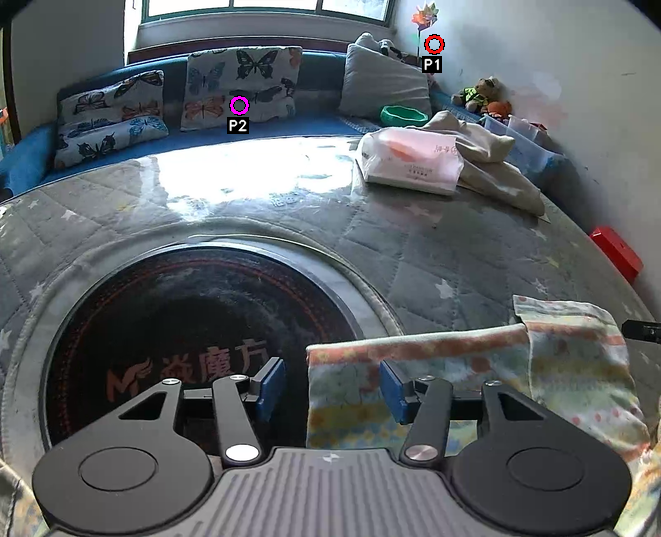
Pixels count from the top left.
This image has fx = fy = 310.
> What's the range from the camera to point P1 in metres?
1.650
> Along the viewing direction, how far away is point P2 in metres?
1.313
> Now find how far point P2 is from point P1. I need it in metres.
1.560
